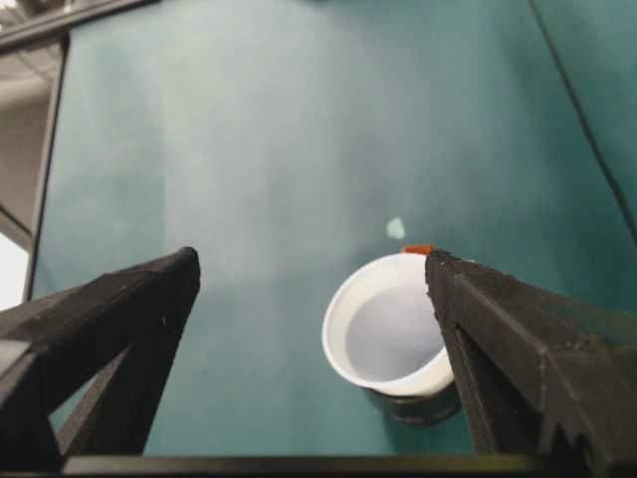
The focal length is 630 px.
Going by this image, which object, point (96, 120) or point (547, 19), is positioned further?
point (96, 120)

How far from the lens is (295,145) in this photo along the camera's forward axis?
518 millimetres

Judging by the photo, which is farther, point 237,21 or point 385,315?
point 237,21

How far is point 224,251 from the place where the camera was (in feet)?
1.59

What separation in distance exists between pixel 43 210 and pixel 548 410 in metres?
0.57

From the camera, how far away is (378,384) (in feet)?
1.05

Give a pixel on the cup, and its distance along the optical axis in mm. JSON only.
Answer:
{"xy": [388, 334], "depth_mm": 377}

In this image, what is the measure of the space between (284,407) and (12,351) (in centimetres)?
35.9

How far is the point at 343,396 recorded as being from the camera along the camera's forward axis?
0.41 m

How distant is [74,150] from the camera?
1.906 ft

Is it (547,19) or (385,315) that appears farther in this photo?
(547,19)

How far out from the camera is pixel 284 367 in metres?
0.43

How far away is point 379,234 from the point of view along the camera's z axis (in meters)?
0.46

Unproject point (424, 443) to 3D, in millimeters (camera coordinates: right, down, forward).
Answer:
(57, 108, 381)

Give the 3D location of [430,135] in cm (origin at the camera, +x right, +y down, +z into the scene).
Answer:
(7.8, -10.4, 49.0)

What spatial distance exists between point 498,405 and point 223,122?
492 millimetres

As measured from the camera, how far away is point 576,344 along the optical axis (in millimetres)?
69

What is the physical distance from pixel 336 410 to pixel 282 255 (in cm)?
12.8
